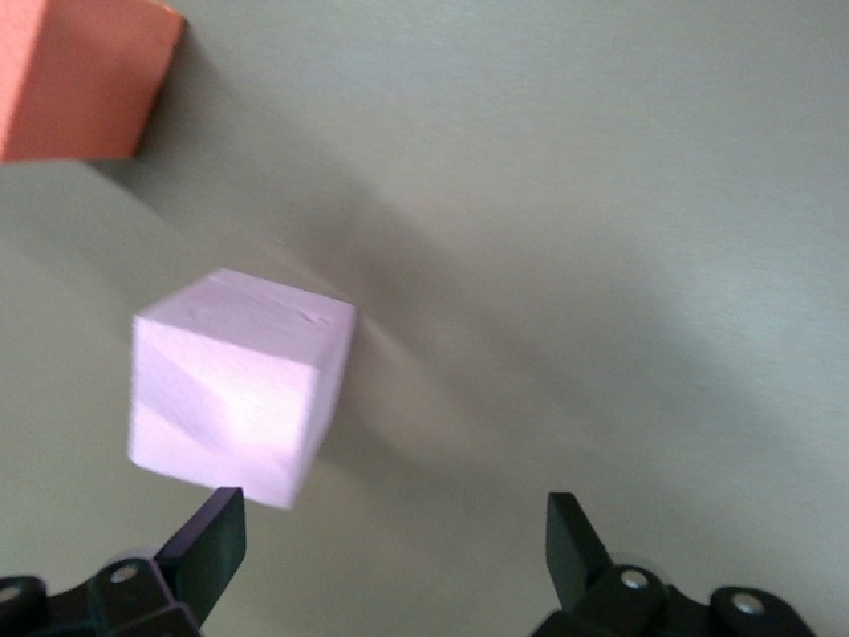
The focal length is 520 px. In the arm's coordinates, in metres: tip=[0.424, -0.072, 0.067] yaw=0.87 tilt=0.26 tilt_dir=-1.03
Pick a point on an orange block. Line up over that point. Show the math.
Orange block: pixel (84, 63)
Spot straight below the gripper: (419, 406)
Gap right in the picture ~ -0.095 m
Gap up in the picture ~ 0.138 m
Picture right, in the arm's axes = (cos(yaw), sin(yaw)) = (cos(0.87), sin(0.87)) = (0.645, 0.764)
Picture up, in the arm's axes = (-sin(yaw), cos(yaw)) = (-0.764, 0.645)
Move = gap right * picture right + gap up * picture up = -0.095 * (0.645, 0.764) + 0.138 * (-0.764, 0.645) = (-0.167, 0.016) m
Goal = tip + move = (0.424, -0.072) + (-0.167, 0.016) = (0.257, -0.056) m
Distance to move = sqrt((-0.167)**2 + 0.016**2) = 0.168 m
Lined up already (within 0.02 m)? 0.168 >= 0.02, so no
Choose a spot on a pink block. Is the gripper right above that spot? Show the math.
Pink block: pixel (240, 357)
Spot straight below the gripper: (419, 406)
Gap right in the picture ~ -0.049 m
Gap up in the picture ~ 0.050 m
Picture right, in the arm's axes = (cos(yaw), sin(yaw)) = (cos(0.87), sin(0.87)) = (0.645, 0.764)
Picture up, in the arm's axes = (-sin(yaw), cos(yaw)) = (-0.764, 0.645)
Move = gap right * picture right + gap up * picture up = -0.049 * (0.645, 0.764) + 0.050 * (-0.764, 0.645) = (-0.070, -0.005) m
Goal = tip + move = (0.424, -0.072) + (-0.070, -0.005) = (0.354, -0.077) m
Distance to move = sqrt((-0.070)**2 + (-0.005)**2) = 0.070 m
Lined up (within 0.02 m)? 0.070 >= 0.02, so no
